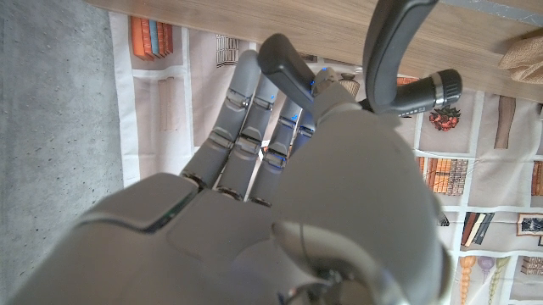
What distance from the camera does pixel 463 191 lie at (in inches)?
23.45

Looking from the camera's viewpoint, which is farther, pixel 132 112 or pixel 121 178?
pixel 121 178

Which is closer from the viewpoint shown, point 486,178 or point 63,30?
point 63,30

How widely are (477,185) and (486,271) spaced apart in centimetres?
27.3

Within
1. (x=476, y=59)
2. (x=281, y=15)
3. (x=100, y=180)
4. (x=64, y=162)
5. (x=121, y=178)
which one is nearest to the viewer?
(x=281, y=15)

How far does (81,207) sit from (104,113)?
248 millimetres

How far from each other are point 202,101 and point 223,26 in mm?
180

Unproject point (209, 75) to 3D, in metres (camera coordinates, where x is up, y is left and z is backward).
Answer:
(0.211, 0.180, -0.517)

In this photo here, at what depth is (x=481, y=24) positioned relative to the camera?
0.31 meters

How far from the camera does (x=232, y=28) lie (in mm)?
448

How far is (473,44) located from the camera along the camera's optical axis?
363mm

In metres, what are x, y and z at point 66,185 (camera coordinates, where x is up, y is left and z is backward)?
(-0.061, 0.510, -0.463)

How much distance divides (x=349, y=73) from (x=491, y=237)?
68.4 cm

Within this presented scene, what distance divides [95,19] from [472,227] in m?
1.21

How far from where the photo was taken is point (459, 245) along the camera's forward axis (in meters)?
0.61

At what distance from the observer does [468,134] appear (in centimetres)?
57.9

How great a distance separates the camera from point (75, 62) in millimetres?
444

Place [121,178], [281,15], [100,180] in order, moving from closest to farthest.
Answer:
[281,15] < [100,180] < [121,178]

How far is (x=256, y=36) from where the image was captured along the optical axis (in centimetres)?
46.5

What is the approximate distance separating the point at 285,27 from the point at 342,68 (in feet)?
0.66

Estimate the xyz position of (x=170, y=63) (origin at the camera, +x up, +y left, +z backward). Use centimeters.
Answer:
(23.4, 27.8, -50.2)

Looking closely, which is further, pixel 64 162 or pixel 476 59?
pixel 64 162

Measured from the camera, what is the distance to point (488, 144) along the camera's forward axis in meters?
0.58
